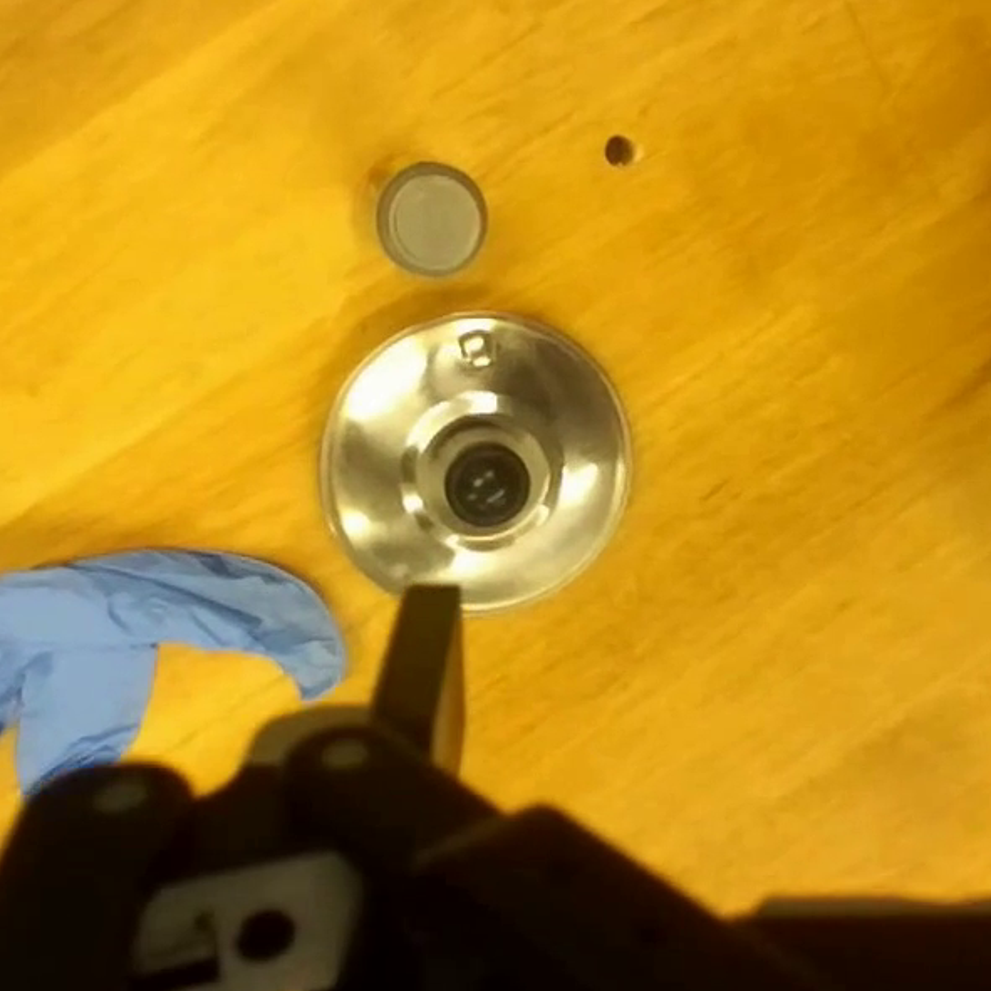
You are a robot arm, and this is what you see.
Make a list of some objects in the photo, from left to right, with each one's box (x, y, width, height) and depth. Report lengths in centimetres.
- silver kettle lid: [320, 314, 310, 298]; 35.3 cm
- small gray cap: [376, 163, 110, 114]; 30.2 cm

